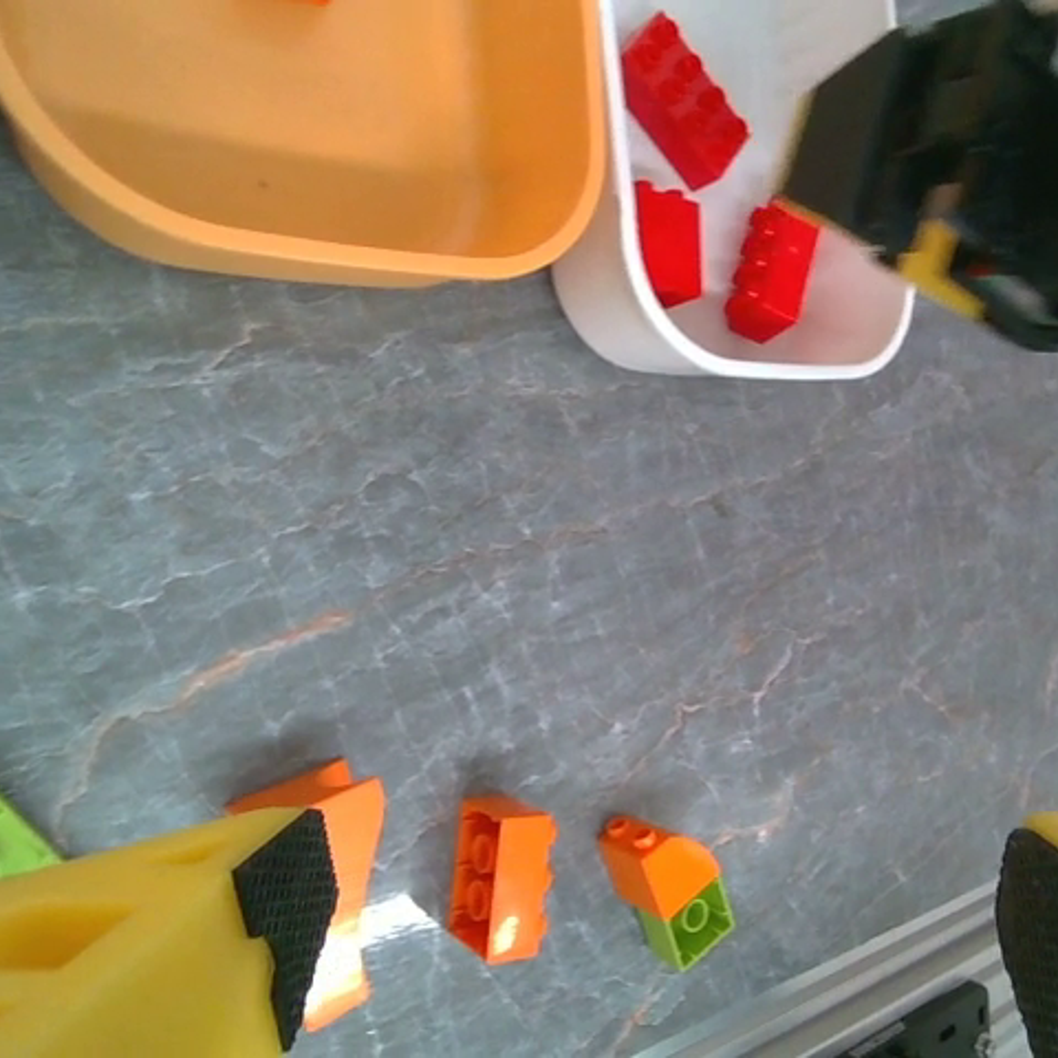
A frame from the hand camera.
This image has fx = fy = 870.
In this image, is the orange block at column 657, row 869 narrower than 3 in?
Yes.
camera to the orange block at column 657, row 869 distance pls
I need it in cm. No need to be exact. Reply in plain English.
The orange block at column 657, row 869 sits 33 cm from the camera.
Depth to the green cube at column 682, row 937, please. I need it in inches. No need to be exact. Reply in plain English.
In camera coordinates, the green cube at column 682, row 937 has a depth of 14 in.
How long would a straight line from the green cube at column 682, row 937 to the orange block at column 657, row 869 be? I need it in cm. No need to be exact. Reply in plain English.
The direct distance between the green cube at column 682, row 937 and the orange block at column 657, row 869 works out to 5 cm.
